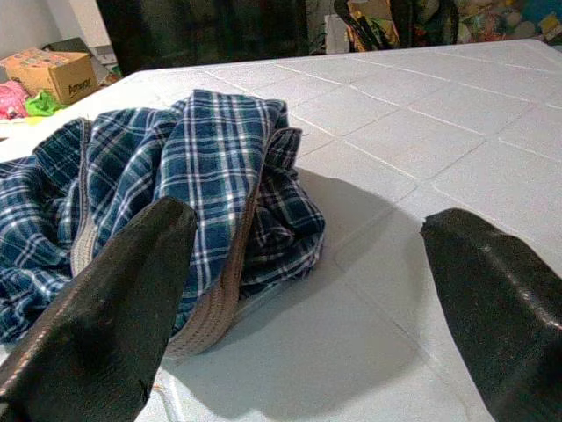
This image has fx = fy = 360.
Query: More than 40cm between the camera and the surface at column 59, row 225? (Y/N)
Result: N
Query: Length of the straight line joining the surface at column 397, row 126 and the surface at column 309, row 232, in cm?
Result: 23cm
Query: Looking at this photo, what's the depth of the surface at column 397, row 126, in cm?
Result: 39cm
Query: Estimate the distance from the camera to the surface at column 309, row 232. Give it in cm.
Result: 22cm
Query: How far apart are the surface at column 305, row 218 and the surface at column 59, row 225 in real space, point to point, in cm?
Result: 14cm
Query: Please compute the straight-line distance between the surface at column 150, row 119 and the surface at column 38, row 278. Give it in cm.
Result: 11cm
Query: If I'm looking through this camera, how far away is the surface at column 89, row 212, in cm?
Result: 20cm
